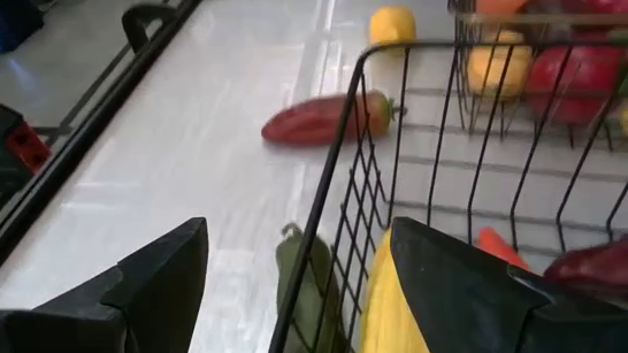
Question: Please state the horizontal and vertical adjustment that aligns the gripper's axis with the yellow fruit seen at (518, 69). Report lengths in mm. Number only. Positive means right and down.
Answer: [214, -29]

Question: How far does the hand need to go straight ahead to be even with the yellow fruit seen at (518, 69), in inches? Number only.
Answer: 9.6

